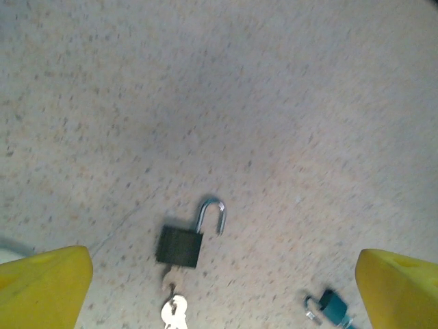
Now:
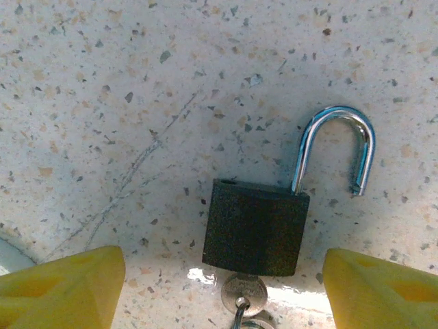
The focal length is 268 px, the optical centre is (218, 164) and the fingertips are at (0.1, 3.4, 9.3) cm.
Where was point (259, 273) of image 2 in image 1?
[182, 265]
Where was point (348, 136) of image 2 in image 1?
[216, 211]
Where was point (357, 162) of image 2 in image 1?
[219, 221]
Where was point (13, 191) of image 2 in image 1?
[49, 227]
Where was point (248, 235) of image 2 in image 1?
[179, 247]
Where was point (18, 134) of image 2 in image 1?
[62, 197]
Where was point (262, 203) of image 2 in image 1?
[186, 234]
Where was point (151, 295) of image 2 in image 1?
[122, 289]
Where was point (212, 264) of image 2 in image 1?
[161, 260]
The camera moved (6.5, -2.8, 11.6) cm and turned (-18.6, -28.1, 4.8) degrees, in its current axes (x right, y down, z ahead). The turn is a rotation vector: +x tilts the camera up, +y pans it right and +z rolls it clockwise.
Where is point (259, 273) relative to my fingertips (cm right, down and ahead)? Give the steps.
In image 1: (182, 265)
Lens distortion: small
Without the rotation = (182, 265) rotated by (18.6, 28.1, -4.8) degrees = (322, 172)
Disparity in y = 172 - 273 = -101 px
Pixels from centre = 172 - 164 = 8 px
Depth = (focal length * move down - pixels from centre * move ahead) / disparity = (268 * (-2.8) - 8 * 11.6) / (-101) = (-750.4 - 92.8) / (-101) = -843.2 / (-101) = 8.3 cm
Right of the camera = (x - centre x) * depth / focal length = (259 - 218) * 8.3 / 268 = 1.3 cm
Down from the camera = (y - centre y) * depth / focal length = (273 - 164) * 8.3 / 268 = 3.4 cm
From the fingertips = (right, down, depth) - fingertips = (1.3, 3.4, 8.3) - (0.1, 3.4, 9.3) = (1.2, 0.0, -1.0) cm
Between the fingers? yes
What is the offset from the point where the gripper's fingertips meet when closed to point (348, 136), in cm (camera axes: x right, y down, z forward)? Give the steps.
In image 1: (216, 211)
Lens distortion: small
Without the rotation = (216, 211) rotated by (18.6, 28.1, -4.8) degrees = (360, 116)
Disparity in y = 116 - 136 = -20 px
Pixels from centre = 116 - 164 = -48 px
Depth = (focal length * move down - pixels from centre * move ahead) / disparity = (268 * (-2.8) - (-48) * 11.6) / (-20) = (-750.4 - (-556.8)) / (-20) = -193.6 / (-20) = 9.7 cm
Right of the camera = (x - centre x) * depth / focal length = (348 - 218) * 9.7 / 268 = 4.7 cm
Down from the camera = (y - centre y) * depth / focal length = (136 - 164) * 9.7 / 268 = -1.0 cm
From the fingertips = (right, down, depth) - fingertips = (4.7, -1.0, 9.7) - (0.1, 3.4, 9.3) = (4.6, -4.4, 0.4) cm
Between the fingers? no
